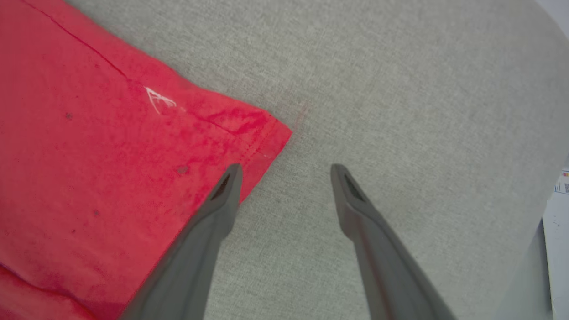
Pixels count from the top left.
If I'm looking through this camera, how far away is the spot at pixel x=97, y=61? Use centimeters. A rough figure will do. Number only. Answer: 13
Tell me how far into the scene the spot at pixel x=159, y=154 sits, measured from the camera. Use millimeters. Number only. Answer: 138
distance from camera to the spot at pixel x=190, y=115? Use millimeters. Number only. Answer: 136
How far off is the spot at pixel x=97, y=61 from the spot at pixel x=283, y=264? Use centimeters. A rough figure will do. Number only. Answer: 18
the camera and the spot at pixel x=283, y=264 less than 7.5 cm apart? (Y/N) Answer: N
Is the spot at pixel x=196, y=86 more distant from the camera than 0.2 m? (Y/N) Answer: N
